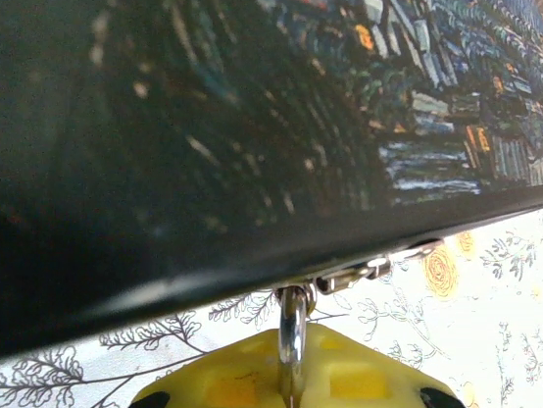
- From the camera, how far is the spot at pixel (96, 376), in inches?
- I'd say 3.8 in.
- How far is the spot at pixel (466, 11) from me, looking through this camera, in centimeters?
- The spot at pixel (466, 11) sits about 8.8 cm away.
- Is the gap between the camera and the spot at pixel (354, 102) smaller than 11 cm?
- Yes.
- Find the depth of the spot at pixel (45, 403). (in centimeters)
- It's roughly 8.8 cm from the lens.
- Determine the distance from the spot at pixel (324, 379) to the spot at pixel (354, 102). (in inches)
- The distance is about 1.9 in.
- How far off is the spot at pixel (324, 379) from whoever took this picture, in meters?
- It's roughly 0.068 m from the lens.
